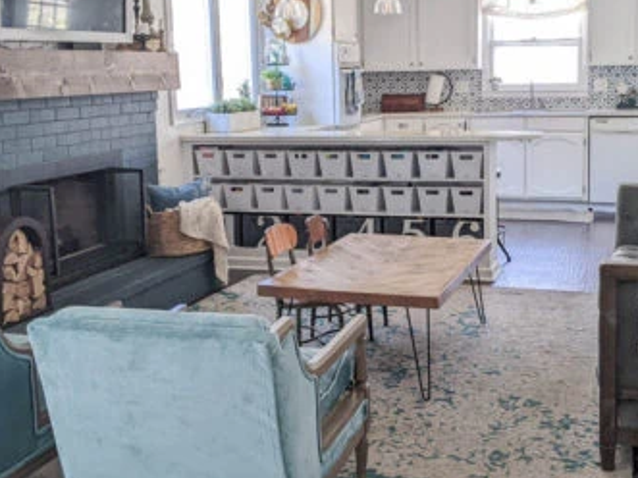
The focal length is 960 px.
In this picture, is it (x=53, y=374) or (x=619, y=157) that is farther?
(x=619, y=157)

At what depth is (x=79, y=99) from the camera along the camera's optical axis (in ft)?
18.5

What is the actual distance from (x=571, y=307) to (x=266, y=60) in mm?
3762

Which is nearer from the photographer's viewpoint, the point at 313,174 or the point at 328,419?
the point at 328,419

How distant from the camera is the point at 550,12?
366 inches

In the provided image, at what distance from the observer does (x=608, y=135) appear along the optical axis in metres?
8.95

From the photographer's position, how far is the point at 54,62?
5.10 metres

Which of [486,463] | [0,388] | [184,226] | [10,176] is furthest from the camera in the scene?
[184,226]

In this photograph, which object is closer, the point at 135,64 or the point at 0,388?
the point at 0,388

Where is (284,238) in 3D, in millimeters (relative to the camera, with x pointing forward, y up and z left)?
(4777, 5, 171)

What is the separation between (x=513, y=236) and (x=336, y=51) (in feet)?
7.21

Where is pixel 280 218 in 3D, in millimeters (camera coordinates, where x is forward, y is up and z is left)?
(6864, 145, 274)

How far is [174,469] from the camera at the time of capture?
2637 mm

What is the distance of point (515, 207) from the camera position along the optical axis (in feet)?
30.4

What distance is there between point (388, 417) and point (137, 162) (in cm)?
307

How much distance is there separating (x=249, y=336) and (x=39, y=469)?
1.37 m

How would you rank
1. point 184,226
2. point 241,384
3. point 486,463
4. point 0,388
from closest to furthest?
point 241,384
point 0,388
point 486,463
point 184,226

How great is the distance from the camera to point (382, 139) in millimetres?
6426

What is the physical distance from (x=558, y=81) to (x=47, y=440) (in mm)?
7419

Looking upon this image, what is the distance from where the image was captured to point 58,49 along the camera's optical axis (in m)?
5.33

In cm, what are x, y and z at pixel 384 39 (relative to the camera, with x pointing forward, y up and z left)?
(979, 205, -67)

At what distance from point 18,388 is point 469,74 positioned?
7480 mm

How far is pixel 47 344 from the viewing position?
8.47 feet
